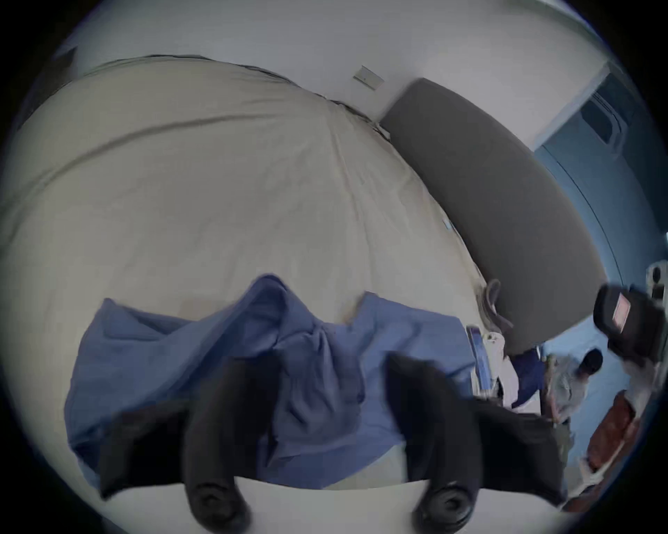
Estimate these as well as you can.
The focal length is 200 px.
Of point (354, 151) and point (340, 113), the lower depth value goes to point (354, 151).
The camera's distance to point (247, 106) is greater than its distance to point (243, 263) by 16.0 cm.
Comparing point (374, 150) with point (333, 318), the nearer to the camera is point (333, 318).
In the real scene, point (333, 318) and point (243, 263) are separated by 10.3 cm, point to point.
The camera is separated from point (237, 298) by 15.1 cm.
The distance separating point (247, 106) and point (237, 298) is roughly 45.5 cm.
